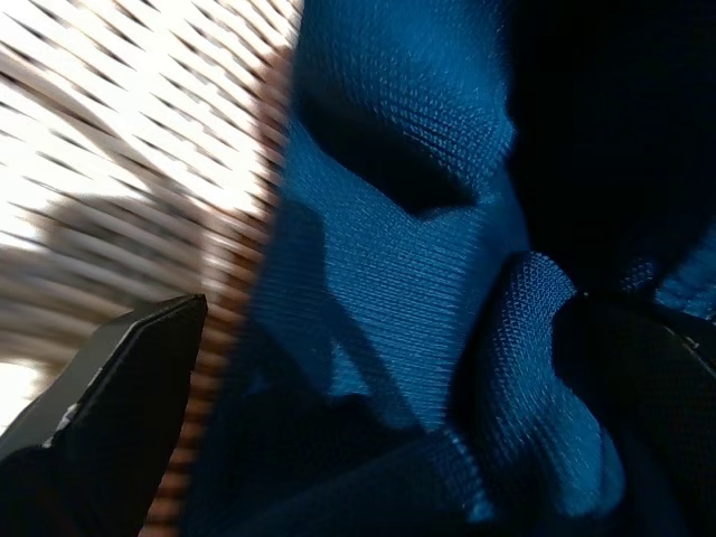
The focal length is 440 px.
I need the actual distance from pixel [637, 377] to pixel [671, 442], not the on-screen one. 1.2 cm
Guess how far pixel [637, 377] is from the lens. 8.5 cm
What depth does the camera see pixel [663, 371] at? 7.9 cm
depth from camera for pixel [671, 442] 7.8 cm
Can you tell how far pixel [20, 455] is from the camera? 5.4 cm
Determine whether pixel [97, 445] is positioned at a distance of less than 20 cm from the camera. yep
